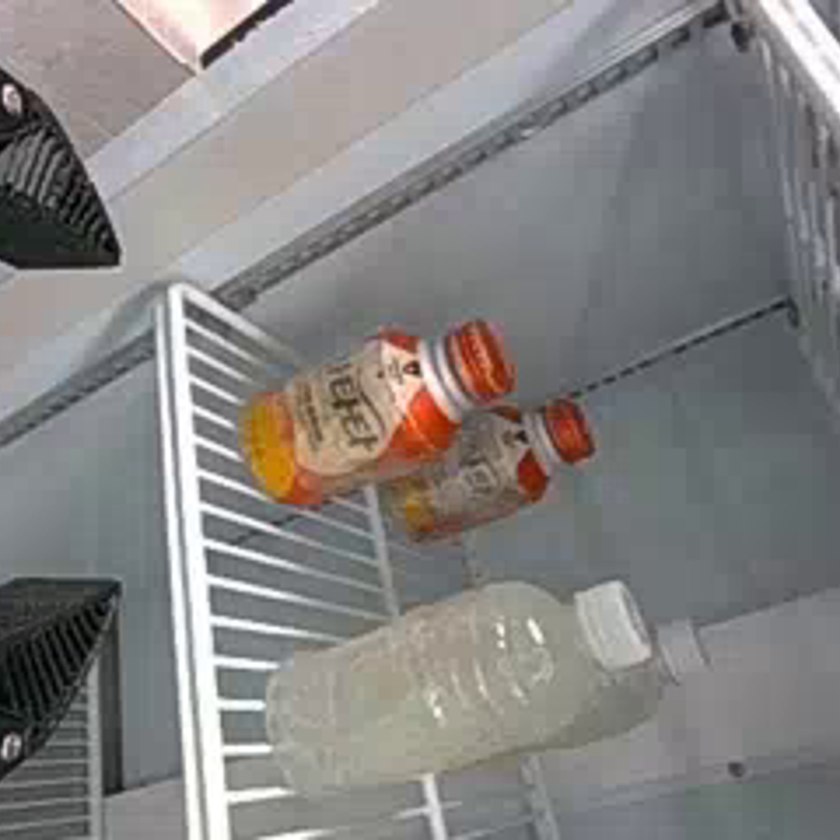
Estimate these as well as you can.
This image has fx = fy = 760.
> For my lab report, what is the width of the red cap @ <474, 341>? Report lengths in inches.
1.1
